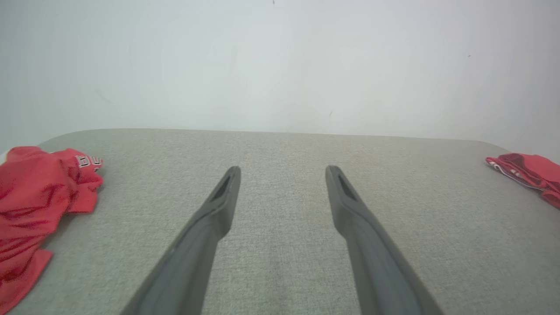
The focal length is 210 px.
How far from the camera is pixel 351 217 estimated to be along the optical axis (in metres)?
0.077

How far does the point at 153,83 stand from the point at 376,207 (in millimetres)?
554

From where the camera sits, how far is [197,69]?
1.661ft

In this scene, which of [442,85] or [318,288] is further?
[442,85]

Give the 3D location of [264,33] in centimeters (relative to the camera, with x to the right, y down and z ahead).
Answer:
(-3.9, -31.3, 49.0)

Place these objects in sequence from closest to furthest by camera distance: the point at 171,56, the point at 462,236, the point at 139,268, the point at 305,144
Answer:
the point at 139,268 < the point at 462,236 < the point at 305,144 < the point at 171,56

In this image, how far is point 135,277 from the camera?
0.166 meters

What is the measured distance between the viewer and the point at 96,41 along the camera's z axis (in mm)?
442

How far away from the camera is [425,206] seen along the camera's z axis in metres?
0.268

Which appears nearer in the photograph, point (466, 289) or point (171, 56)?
point (466, 289)

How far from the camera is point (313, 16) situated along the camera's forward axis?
1.597 ft

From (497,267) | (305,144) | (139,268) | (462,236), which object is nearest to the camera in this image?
(139,268)

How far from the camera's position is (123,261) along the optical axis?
0.574ft

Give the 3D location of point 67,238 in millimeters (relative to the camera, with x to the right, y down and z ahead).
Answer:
(-200, 66, 187)

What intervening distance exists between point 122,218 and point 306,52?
512 mm

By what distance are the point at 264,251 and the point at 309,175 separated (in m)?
0.134

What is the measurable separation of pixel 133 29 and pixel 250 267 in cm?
55.5

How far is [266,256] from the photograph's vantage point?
0.631 feet

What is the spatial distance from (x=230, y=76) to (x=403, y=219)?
48.3 cm

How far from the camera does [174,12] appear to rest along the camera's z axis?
44.2 centimetres

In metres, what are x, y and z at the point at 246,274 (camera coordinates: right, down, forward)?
(-0.029, 0.091, 0.178)

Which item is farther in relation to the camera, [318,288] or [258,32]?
[258,32]

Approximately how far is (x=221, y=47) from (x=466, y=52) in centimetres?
67.5
